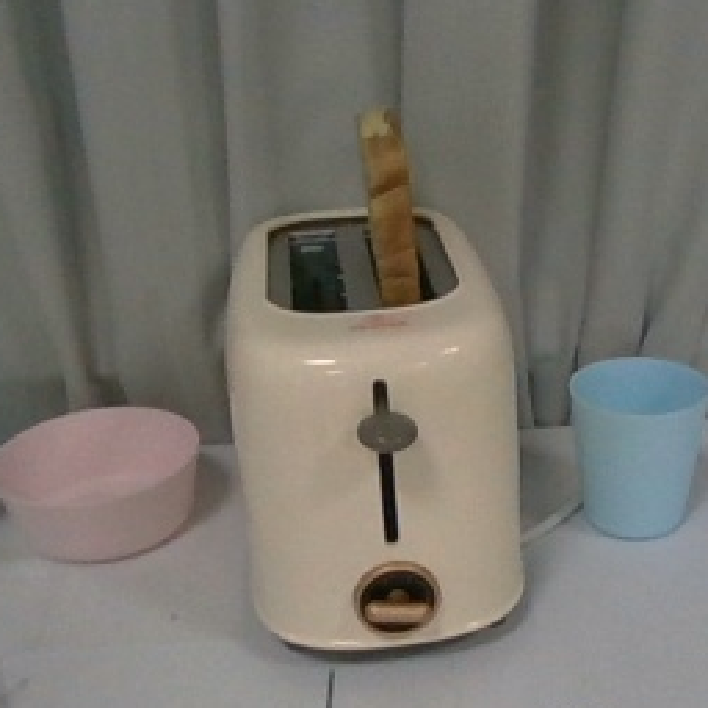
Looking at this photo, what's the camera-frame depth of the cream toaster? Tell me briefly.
The scene depth at the cream toaster is 44.7 cm.
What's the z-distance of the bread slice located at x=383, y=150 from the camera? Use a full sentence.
The z-distance from the camera to the bread slice located at x=383, y=150 is 50.3 cm.
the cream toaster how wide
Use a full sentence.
The physical width of the cream toaster comes out to 12.7 cm.
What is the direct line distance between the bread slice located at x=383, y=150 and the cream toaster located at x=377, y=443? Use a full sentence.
The direct distance between the bread slice located at x=383, y=150 and the cream toaster located at x=377, y=443 works out to 14.8 cm.
